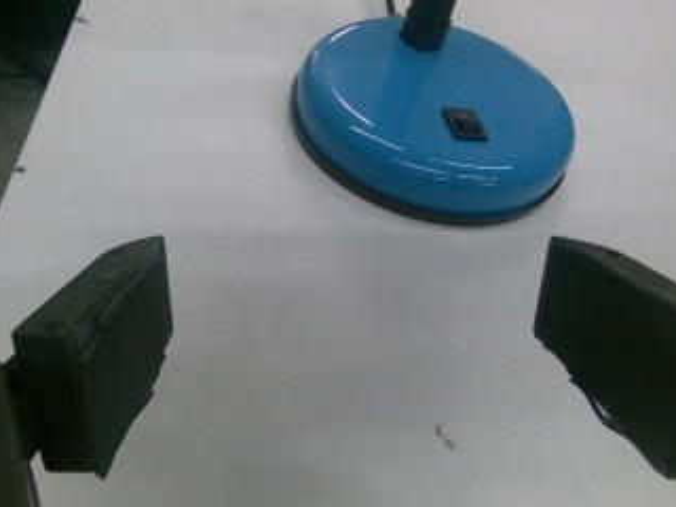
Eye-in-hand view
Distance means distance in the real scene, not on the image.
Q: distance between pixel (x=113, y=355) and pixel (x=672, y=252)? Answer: Approximately 23.9 centimetres.
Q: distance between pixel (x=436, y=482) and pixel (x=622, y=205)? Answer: Approximately 17.3 centimetres.
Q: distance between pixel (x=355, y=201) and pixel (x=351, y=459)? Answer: Approximately 10.6 centimetres.
